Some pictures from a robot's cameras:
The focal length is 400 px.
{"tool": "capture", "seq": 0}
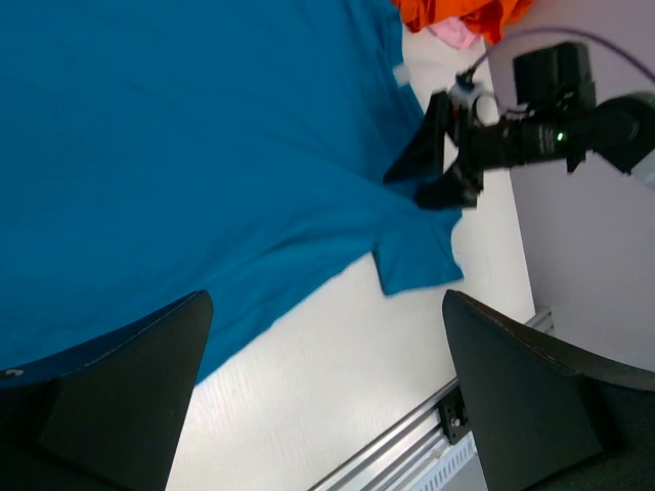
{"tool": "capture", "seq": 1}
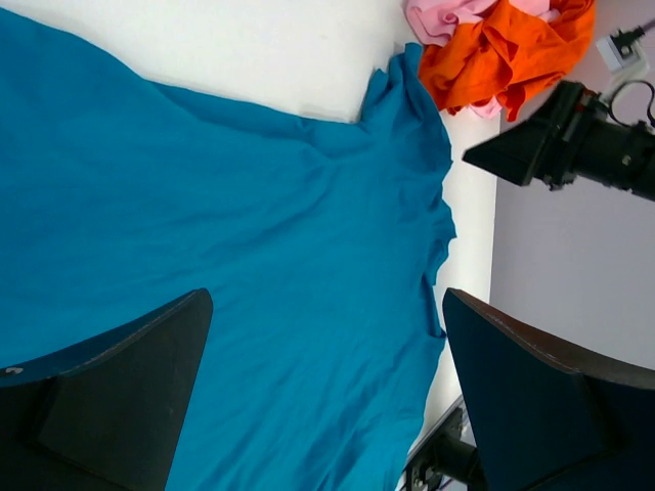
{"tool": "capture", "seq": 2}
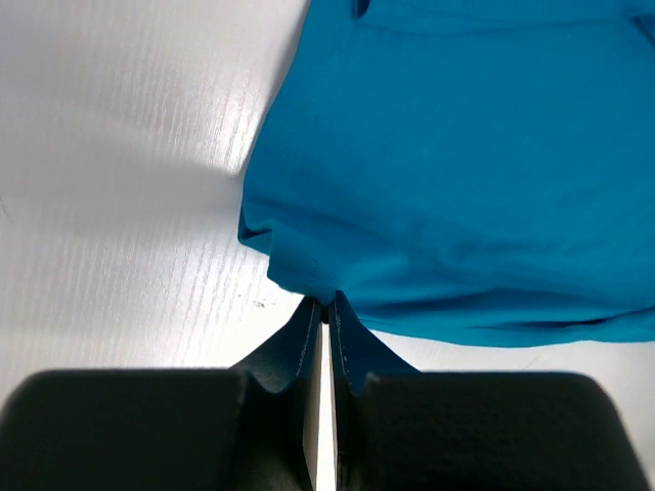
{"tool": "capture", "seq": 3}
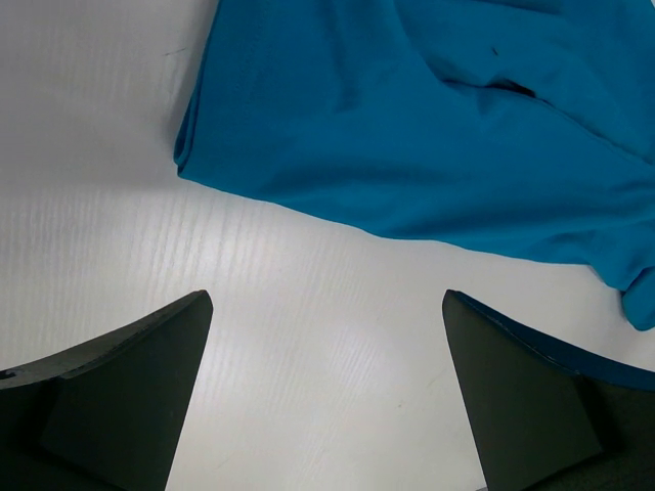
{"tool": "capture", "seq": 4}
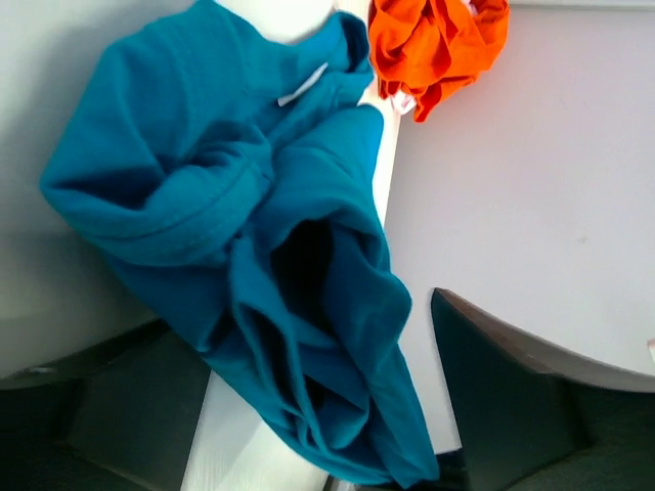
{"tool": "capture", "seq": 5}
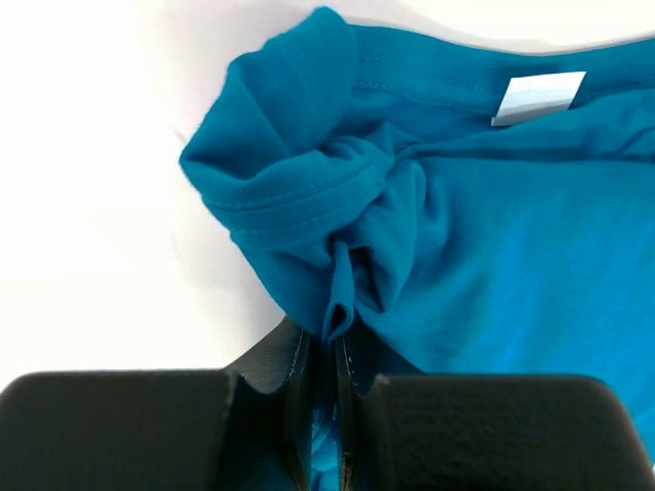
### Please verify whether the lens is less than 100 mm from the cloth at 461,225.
No.

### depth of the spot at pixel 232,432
I'd estimate 37 mm.

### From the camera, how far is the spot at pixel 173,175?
The spot at pixel 173,175 sits about 202 mm away.

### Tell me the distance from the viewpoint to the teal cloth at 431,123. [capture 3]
The camera is 207 mm from the teal cloth at 431,123.

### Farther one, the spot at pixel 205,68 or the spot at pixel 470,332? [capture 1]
The spot at pixel 205,68, by depth.

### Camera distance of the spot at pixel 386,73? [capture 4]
Maybe 381 mm.

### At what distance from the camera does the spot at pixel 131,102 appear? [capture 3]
About 159 mm from the camera.

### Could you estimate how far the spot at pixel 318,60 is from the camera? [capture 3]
The depth is 172 mm.

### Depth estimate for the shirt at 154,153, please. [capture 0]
It's about 355 mm away.

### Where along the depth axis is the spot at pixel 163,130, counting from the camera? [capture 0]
Roughly 361 mm from the viewpoint.

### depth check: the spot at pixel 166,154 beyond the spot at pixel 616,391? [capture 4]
Yes.

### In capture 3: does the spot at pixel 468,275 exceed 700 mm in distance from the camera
No.

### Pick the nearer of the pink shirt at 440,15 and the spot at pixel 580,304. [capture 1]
The pink shirt at 440,15, I think.

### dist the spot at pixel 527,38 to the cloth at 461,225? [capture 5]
Approximately 77 mm.

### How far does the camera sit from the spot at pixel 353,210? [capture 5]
Close to 129 mm.

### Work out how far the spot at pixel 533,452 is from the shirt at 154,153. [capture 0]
Looks like 360 mm.

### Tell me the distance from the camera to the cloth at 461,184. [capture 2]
Its depth is about 206 mm.

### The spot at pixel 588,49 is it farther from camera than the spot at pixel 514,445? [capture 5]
Yes.

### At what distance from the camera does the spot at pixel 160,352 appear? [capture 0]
106 mm.

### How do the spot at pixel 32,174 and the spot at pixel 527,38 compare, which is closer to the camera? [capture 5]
The spot at pixel 527,38 sits closer.

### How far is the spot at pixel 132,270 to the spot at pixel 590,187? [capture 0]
Estimated: 773 mm.

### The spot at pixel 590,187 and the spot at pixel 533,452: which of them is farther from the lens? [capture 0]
The spot at pixel 590,187.

